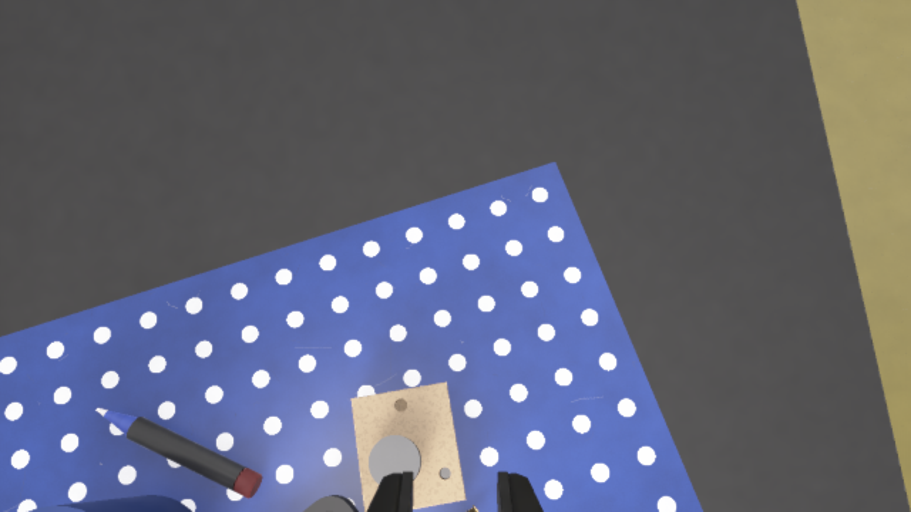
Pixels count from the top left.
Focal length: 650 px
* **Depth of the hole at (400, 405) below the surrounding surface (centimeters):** 0.4 centimeters
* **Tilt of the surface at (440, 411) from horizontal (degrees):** 0°
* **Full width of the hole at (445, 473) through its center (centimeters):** 0.7 centimeters
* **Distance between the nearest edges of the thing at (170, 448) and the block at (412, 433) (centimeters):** 6.4 centimeters
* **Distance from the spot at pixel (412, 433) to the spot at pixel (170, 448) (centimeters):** 15.3 centimeters
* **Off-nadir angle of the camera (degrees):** 17°
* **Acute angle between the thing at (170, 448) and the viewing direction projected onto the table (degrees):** 65°
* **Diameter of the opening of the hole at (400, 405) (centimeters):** 0.8 centimeters
